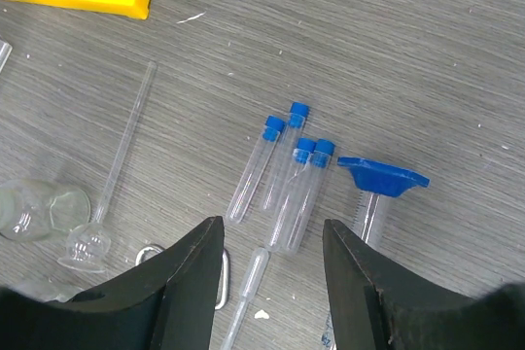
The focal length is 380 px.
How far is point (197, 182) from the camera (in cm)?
29.7
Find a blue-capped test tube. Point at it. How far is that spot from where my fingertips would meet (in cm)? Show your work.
Where the fingertips would meet: pixel (272, 227), depth ~ 14.9 cm
Blue-capped test tube: pixel (275, 125), depth ~ 27.9 cm
Ahead = object depth - fingertip depth = 27.9 - 14.9 = 13.0 cm
Right of the fingertips ~ 0.1 cm
Down from the fingertips ~ -5.8 cm
Distance = sqrt(ahead**2 + right**2 + down**2) = sqrt(13.0**2 + 0.1**2 + (-5.8)**2) = 14.2 cm
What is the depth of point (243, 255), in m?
0.284
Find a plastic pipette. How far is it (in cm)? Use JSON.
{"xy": [260, 259], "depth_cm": 27.7}
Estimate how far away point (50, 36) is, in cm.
34.1
